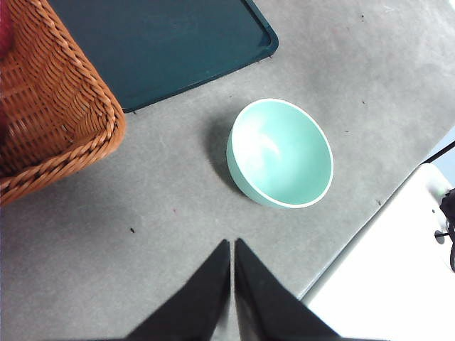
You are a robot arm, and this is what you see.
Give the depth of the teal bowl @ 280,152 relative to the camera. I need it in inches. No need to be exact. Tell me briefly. The estimated depth of the teal bowl @ 280,152 from the camera is 16 in.
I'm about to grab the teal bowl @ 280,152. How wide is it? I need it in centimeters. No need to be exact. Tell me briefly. A gripper closing on the teal bowl @ 280,152 needs an opening of about 12 cm.
